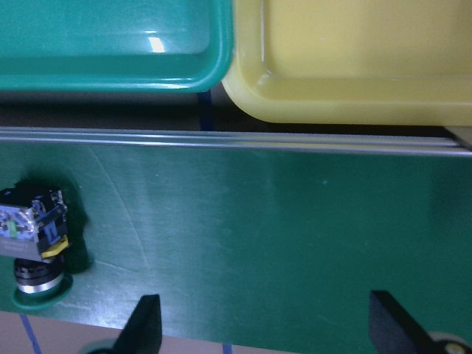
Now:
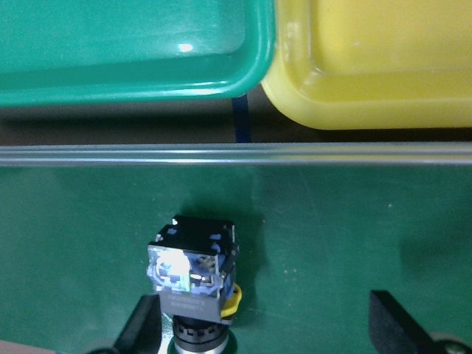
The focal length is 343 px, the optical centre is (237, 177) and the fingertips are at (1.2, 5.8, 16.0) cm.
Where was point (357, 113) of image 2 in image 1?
[298, 110]
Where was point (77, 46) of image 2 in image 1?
[58, 39]
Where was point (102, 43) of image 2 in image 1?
[82, 37]
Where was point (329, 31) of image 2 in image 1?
[279, 41]
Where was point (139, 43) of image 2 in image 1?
[116, 40]
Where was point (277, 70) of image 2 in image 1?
[235, 71]
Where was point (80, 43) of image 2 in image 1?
[62, 36]
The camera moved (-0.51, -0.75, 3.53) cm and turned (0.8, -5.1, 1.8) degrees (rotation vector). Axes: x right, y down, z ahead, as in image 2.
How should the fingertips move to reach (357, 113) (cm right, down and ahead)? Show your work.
Match in image 1: (298, 110)
Lens distortion: small
Without the rotation = (298, 110) rotated by (-0.8, 5.1, -1.8) degrees = (328, 111)
Shift in x = 328 - 357 = -29 px
Pixels from centre = 328 - 237 = 91 px
Depth = (focal length * move right - pixels from centre * move ahead) / shift = (343 * (-0.51) - 91 * 3.53) / (-29) = (-174.93 - 321.23) / (-29) = -496.16 / (-29) = 17.1 cm
Right of the camera = (x - centre x) * depth / focal length = (357 - 237) * 17.1 / 343 = 6.0 cm
Down from the camera = (y - centre y) * depth / focal length = (113 - 177) * 17.1 / 343 = -3.2 cm
Offset = (right, down, depth) - fingertips = (6.0, -3.2, 17.1) - (1.2, 5.8, 16.0) = (4.8, -9.0, 1.1) cm
Between the fingers? no
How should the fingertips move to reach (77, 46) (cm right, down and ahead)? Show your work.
Match in image 1: (58, 39)
Lens distortion: small
Without the rotation = (58, 39) rotated by (-0.8, 5.1, -1.8) degrees = (92, 55)
Shift in x = 92 - 77 = 15 px
Pixels from centre = 92 - 237 = -145 px
Depth = (focal length * move right - pixels from centre * move ahead) / shift = (343 * (-0.51) - (-145) * 3.53) / 15 = (-174.93 - (-511.85)) / 15 = 336.92 / 15 = 22.5 cm
Right of the camera = (x - centre x) * depth / focal length = (77 - 237) * 22.5 / 343 = -10.5 cm
Down from the camera = (y - centre y) * depth / focal length = (46 - 177) * 22.5 / 343 = -8.6 cm
Offset = (right, down, depth) - fingertips = (-10.5, -8.6, 22.5) - (1.2, 5.8, 16.0) = (-11.7, -14.4, 6.5) cm
Between the fingers? no
